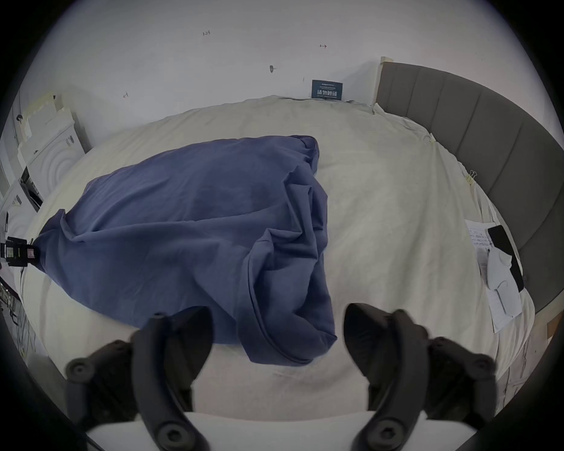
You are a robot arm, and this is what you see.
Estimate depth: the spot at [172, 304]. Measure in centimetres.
about 16.9 centimetres
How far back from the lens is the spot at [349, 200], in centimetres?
about 22.3 centimetres
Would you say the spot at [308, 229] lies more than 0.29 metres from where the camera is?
nope
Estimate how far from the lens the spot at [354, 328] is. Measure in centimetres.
about 10.7 centimetres
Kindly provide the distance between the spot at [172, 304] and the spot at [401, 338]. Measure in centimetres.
about 22.5 centimetres
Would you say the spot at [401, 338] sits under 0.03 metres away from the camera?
nope
